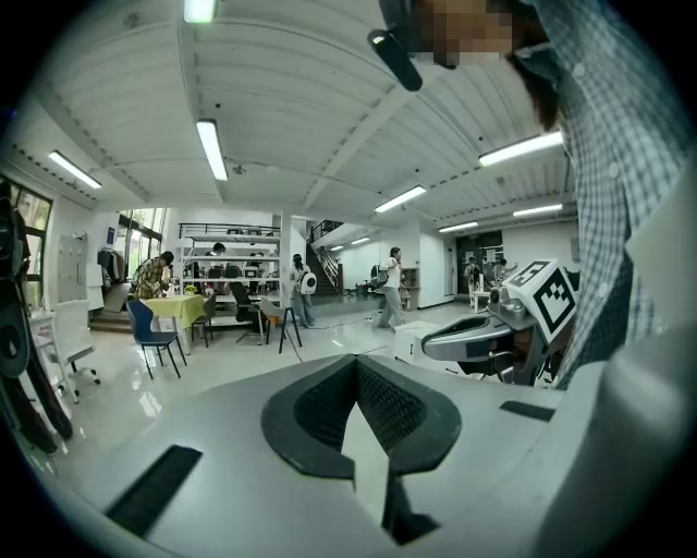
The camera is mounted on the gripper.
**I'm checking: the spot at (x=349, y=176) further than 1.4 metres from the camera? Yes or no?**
Yes

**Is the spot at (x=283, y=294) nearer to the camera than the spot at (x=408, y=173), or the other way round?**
The spot at (x=408, y=173)

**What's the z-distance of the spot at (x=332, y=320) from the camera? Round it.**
About 3.7 metres

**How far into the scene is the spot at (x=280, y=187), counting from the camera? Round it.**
About 3.0 metres

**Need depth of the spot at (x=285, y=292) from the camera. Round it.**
About 3.4 metres

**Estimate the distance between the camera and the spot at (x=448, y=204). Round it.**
About 3.6 metres

